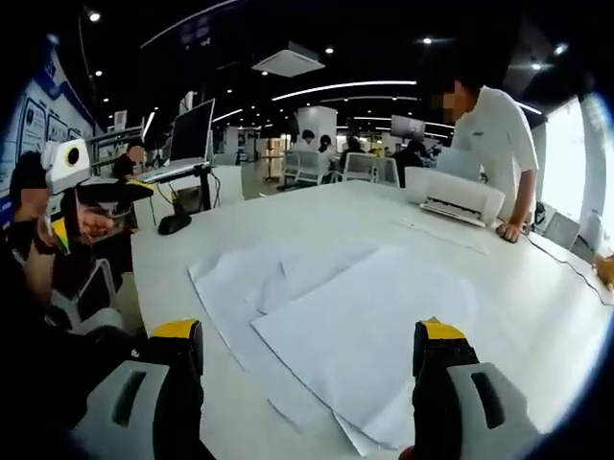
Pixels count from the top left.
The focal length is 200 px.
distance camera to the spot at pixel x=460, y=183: 56.9 cm.
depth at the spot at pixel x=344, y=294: 25.1 cm.
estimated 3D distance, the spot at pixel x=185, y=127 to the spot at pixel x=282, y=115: 505.7 cm.
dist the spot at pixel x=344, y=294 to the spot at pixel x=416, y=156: 232.6 cm.
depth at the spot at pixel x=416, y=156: 198.2 cm.
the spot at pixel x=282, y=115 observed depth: 485.3 cm.
